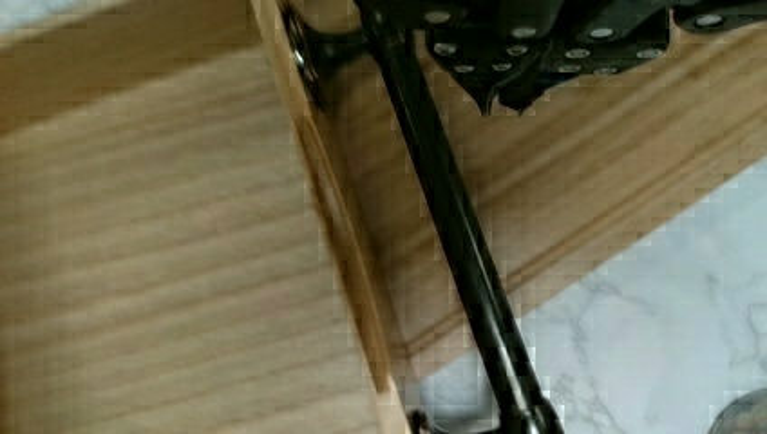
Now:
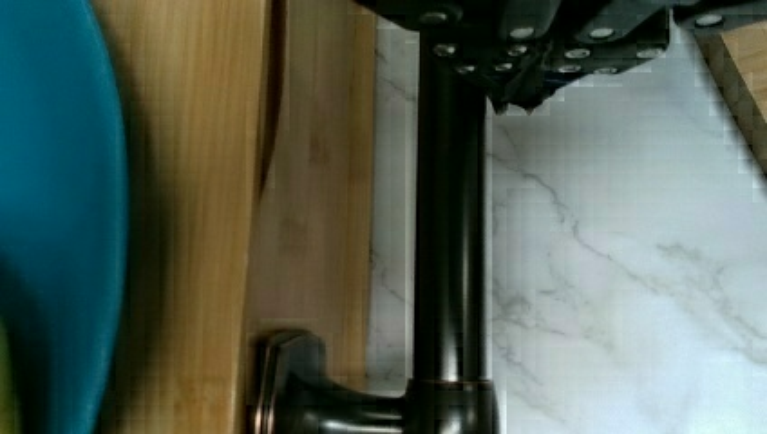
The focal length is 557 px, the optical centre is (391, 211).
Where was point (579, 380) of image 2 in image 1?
out of view
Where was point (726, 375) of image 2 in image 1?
out of view
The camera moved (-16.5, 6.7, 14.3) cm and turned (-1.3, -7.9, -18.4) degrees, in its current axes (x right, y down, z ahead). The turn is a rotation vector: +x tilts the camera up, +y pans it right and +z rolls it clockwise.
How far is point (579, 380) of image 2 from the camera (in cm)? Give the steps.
Same point in image 1: out of view, so can't triangulate
Depth ~ 20.9 cm
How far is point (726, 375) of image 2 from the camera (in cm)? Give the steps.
Same point in image 1: out of view, so can't triangulate
Depth ~ 19.9 cm
